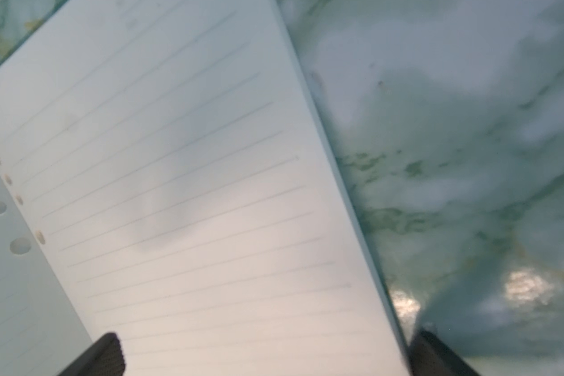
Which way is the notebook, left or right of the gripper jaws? Left.
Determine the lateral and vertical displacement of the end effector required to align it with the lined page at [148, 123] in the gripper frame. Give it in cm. Left: 3.8 cm; up: 5.7 cm.
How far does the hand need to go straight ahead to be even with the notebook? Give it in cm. About 4.1 cm.
